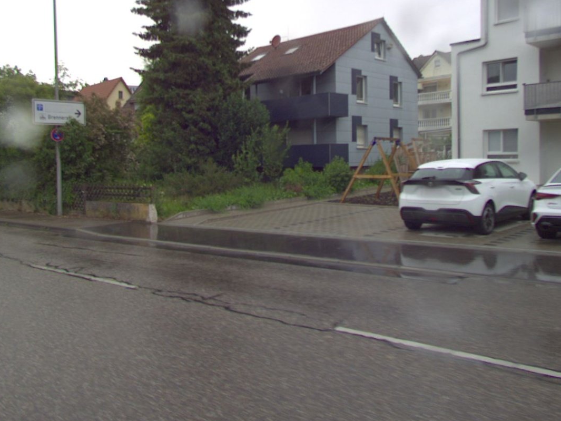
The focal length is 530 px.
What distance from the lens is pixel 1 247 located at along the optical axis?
1098 cm

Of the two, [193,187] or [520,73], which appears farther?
[520,73]

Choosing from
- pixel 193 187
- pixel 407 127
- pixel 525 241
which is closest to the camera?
pixel 525 241

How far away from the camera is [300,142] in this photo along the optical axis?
31199mm

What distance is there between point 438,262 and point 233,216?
7227mm

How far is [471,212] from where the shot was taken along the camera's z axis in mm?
10708

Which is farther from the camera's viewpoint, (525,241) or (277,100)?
(277,100)

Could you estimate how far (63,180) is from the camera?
17933mm

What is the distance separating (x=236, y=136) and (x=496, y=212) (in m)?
13.3

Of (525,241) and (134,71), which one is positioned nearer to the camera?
(525,241)

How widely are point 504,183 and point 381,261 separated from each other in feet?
10.1

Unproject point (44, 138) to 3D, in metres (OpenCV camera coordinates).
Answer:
(-8.79, -2.58, 18.83)

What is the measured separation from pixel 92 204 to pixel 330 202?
8.11 metres

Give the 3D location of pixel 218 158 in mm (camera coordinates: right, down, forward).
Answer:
(-2777, -2235, 23305)

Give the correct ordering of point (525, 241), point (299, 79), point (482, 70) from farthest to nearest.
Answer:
point (299, 79)
point (482, 70)
point (525, 241)

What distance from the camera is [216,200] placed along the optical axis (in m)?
17.1

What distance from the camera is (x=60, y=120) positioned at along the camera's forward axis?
16862 mm

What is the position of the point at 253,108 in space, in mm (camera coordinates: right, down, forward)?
(-1249, -4452, 23289)

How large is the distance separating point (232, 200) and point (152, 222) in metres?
3.27

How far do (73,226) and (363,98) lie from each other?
2107cm

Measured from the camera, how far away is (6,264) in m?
19.9

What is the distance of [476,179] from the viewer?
426 inches

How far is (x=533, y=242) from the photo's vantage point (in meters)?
9.92
